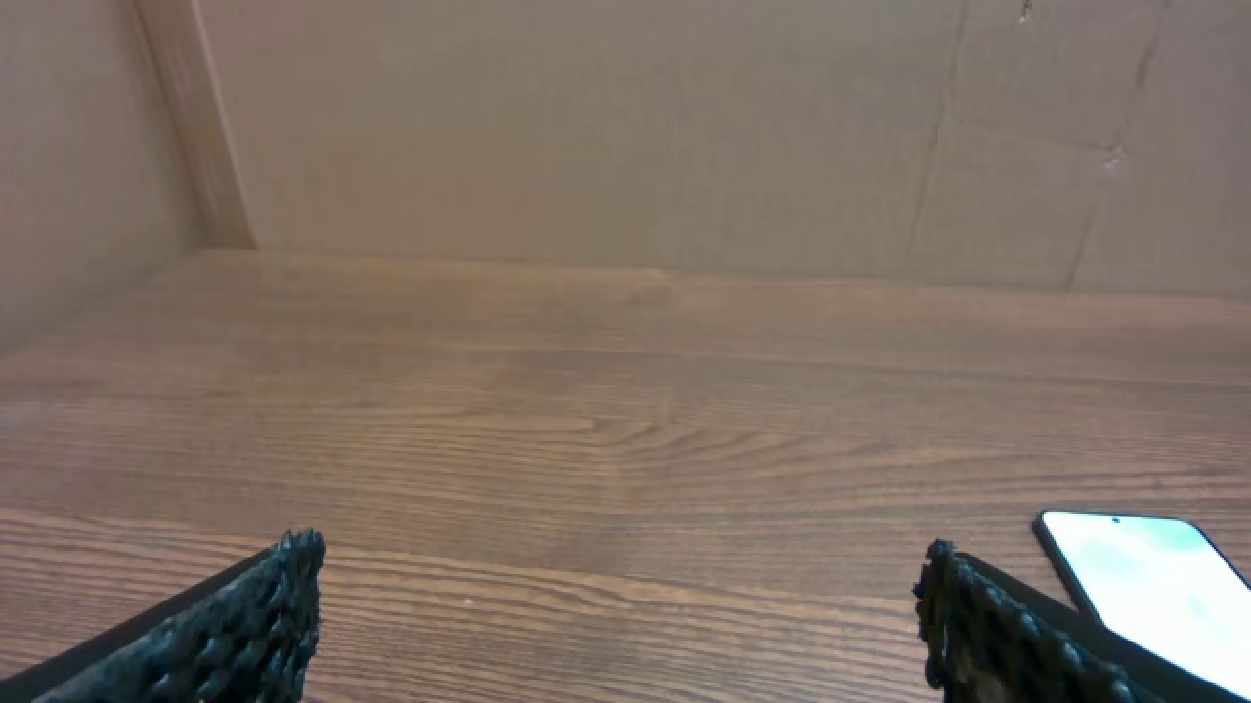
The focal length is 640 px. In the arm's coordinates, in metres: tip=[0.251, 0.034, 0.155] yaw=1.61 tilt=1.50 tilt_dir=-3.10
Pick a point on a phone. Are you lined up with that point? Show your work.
Phone: at (1148, 577)
Where the gripper would land if it went straight down: below the picture
Gap right in the picture ≈ 0.241 m
Gap up in the picture ≈ 0.135 m
Picture right, in the arm's axes = (cos(yaw), sin(yaw)) = (cos(1.61), sin(1.61)) = (-0.039, 0.999)
Picture up, in the arm's axes = (-sin(yaw), cos(yaw)) = (-0.999, -0.039)
Move = gap right * picture right + gap up * picture up = 0.241 * (-0.039, 0.999) + 0.135 * (-0.999, -0.039) = (-0.144, 0.235) m
New position = tip + move = (0.251, 0.034) + (-0.144, 0.235) = (0.107, 0.269) m
Length of the move = sqrt((-0.144)^2 + 0.235^2) = 0.276 m
Lined up (within 0.02 m)? 0.276 >= 0.02, so no
